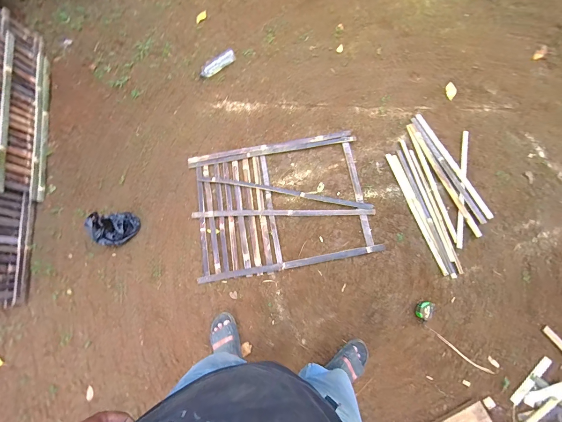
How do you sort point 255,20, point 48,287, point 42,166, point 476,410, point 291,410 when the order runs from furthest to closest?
point 255,20
point 42,166
point 48,287
point 476,410
point 291,410

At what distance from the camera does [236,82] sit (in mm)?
1612

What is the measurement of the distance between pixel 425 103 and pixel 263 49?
1.02 metres

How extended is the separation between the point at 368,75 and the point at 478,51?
723mm

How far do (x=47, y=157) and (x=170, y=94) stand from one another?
75.0 cm

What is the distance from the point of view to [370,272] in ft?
4.23

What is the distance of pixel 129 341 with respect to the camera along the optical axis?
1251 mm

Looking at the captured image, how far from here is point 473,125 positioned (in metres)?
1.53

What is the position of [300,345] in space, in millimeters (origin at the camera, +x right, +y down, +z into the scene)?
(86, 592, 1206)

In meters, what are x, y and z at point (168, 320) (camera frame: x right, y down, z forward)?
(-0.521, 0.508, 1.269)

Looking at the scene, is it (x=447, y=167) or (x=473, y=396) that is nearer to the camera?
(x=473, y=396)

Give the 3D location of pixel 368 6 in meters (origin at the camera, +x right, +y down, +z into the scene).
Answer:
(0.571, -1.327, 1.777)

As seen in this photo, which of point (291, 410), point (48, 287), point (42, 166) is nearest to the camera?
point (291, 410)

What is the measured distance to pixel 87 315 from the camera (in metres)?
1.30

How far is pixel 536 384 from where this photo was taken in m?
1.14

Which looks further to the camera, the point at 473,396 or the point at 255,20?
the point at 255,20

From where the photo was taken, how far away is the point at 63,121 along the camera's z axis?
5.038 feet

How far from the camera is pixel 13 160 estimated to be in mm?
1365

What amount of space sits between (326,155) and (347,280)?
0.65m

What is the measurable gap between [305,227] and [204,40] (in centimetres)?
134.1

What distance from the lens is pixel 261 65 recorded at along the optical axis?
1.64 metres

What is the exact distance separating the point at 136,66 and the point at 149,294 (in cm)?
134.6

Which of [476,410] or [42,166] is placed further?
[42,166]
